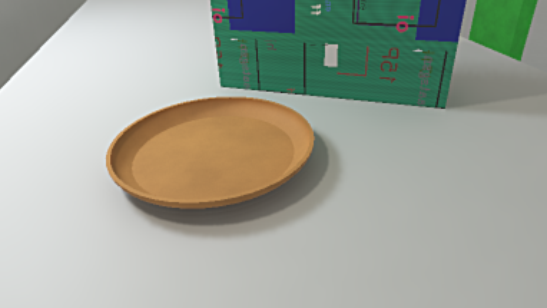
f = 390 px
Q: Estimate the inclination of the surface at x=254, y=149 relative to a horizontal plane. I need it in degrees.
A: 0 deg
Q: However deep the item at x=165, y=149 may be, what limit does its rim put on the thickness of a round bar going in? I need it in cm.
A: 16.2 centimeters
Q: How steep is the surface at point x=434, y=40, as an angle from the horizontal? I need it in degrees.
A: 90 deg
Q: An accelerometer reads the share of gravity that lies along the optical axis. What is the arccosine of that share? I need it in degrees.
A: 58 deg
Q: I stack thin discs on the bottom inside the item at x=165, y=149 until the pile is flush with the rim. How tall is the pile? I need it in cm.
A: 1.4 centimeters
